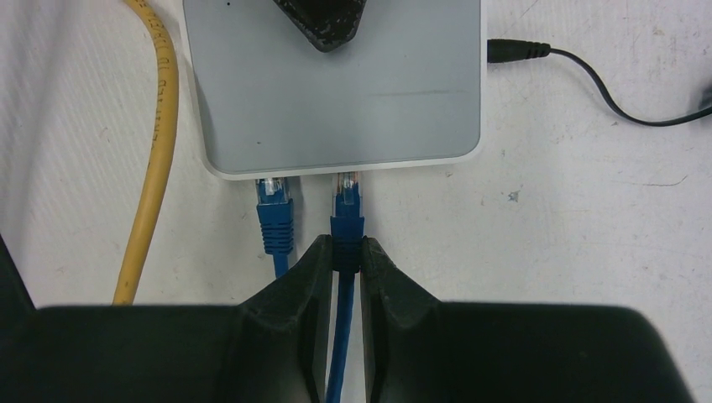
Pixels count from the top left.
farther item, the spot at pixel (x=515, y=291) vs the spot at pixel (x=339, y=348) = The spot at pixel (x=515, y=291)
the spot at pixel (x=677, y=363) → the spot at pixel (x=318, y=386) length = 20.3 cm
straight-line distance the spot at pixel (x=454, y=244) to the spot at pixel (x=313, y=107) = 8.8 cm
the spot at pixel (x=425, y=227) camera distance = 16.2 cm
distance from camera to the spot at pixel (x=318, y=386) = 8.7 cm
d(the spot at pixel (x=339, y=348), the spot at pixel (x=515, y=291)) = 8.8 cm
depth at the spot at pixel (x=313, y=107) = 12.6 cm
